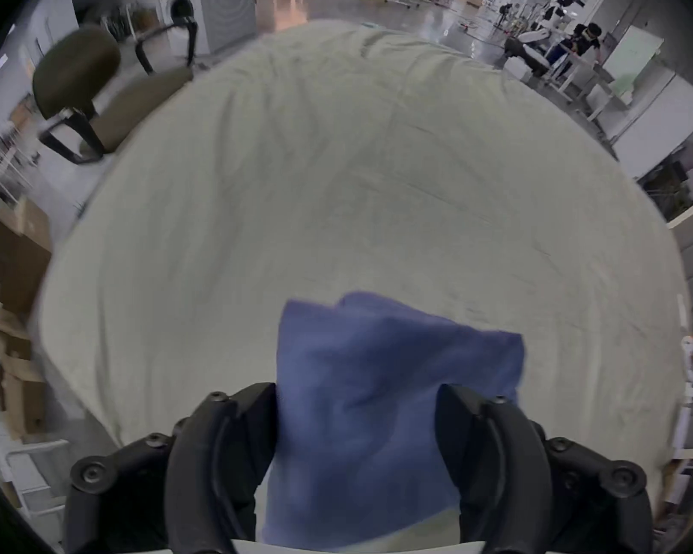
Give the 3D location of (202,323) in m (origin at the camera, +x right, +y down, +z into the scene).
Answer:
(-0.136, 0.043, 0.204)

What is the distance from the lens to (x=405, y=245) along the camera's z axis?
221mm

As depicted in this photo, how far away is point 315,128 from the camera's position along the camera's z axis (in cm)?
26.8

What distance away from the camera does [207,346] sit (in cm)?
19.7

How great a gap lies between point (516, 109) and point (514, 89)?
156 mm

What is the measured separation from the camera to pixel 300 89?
0.300 metres

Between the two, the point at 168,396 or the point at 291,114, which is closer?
the point at 168,396

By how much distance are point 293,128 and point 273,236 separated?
0.503 ft

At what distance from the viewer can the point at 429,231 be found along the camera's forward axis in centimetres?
22.7

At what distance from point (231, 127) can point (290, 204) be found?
0.540ft

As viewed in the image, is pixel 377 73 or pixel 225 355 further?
pixel 377 73

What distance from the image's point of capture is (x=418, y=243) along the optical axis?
222 mm

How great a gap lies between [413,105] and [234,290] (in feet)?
1.155

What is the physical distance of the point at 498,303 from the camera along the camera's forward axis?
0.206 metres

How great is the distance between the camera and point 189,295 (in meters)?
0.210

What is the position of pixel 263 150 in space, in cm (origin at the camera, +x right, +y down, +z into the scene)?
(-9.9, -14.9, 25.4)

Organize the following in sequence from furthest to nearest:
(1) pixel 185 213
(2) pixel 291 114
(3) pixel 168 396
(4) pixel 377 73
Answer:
(4) pixel 377 73
(2) pixel 291 114
(1) pixel 185 213
(3) pixel 168 396

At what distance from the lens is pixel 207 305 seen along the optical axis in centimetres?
20.9

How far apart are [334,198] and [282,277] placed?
0.308ft

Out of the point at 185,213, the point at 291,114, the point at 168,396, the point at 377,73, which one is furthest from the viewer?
the point at 377,73

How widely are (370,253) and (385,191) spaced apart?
7.3 centimetres

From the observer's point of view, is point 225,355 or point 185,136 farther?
point 185,136

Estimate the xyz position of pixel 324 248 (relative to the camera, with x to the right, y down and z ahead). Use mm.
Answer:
(-21, -26, 224)
